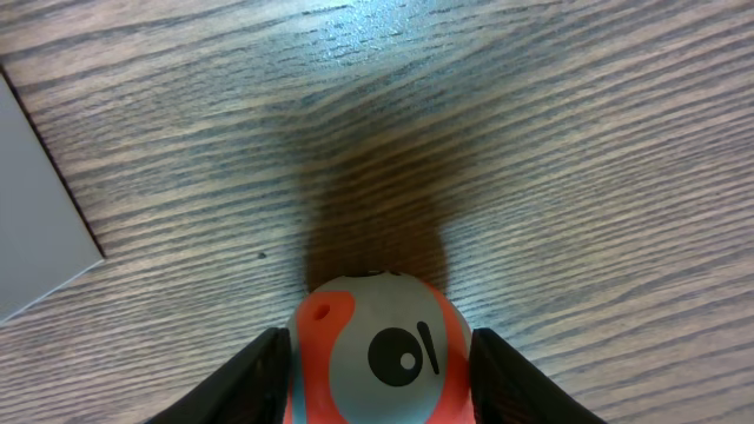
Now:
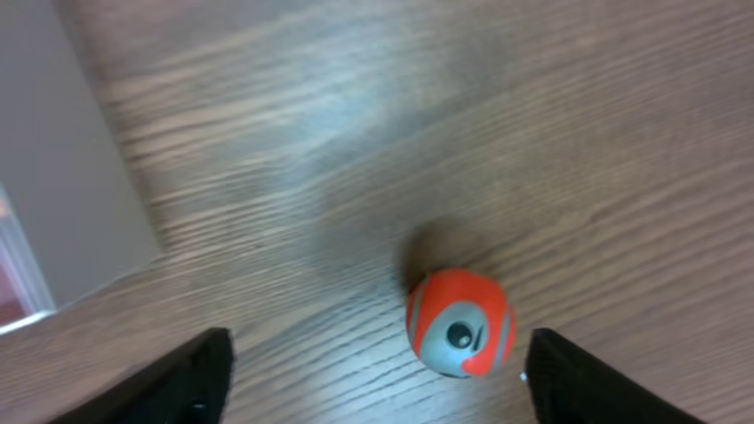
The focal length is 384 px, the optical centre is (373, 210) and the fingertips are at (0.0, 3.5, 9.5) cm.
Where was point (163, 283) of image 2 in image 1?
[106, 305]
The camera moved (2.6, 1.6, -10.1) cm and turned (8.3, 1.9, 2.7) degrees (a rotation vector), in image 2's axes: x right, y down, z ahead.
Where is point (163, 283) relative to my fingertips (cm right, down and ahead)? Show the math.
Match in image 1: (106, 305)
Lens distortion: small
With the camera's turn undone = (106, 305) rotated by (-8.3, -1.9, -2.7) degrees = (79, 384)
Disparity in y = 384 - 283 = 101 px
Pixels from centre = 384 - 210 = 174 px
Depth = (focal length * move down - pixels from centre * move ahead) / disparity = (384 * 1.6 - 174 * (-10.1)) / 101 = (614.4 - (-1757.4)) / 101 = 2371.8 / 101 = 23.5 cm
Right of the camera ≈ -13.0 cm
Down from the camera ≈ 4.5 cm
From the fingertips = (right, down, depth) - fingertips = (-13.0, 4.5, 23.5) - (0.0, 3.5, 9.5) = (-13.0, 1.0, 14.0) cm
Between the fingers? no
